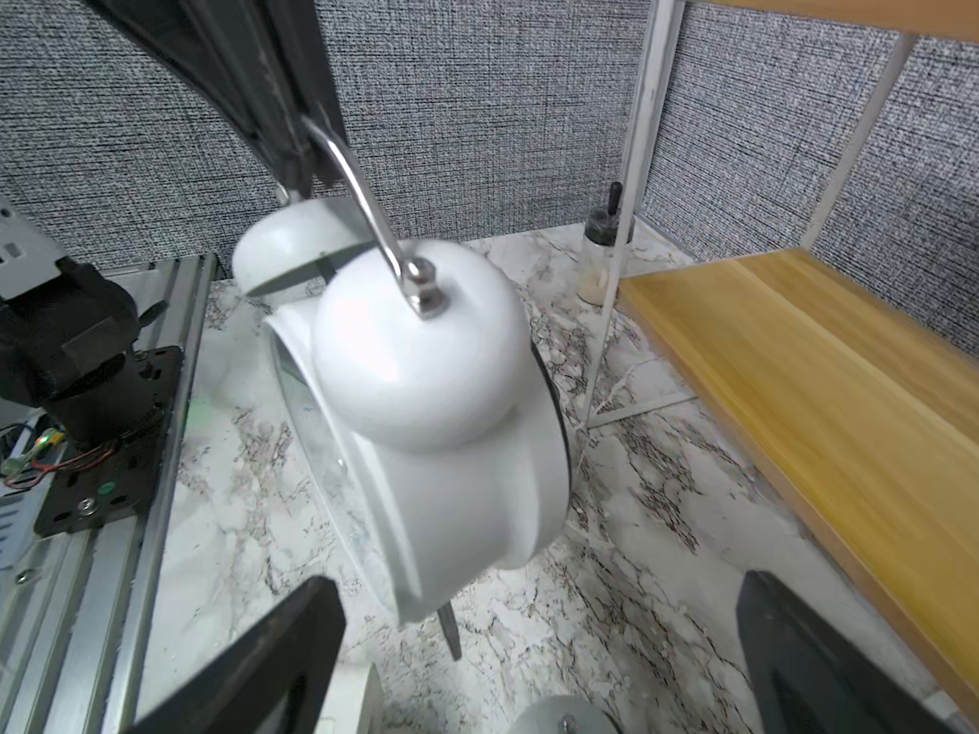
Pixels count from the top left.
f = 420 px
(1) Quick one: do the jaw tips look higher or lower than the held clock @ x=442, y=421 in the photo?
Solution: lower
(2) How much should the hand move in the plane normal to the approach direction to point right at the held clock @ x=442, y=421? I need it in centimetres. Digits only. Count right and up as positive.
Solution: -2, 4
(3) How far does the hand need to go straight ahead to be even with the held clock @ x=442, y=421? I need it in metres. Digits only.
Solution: 0.01
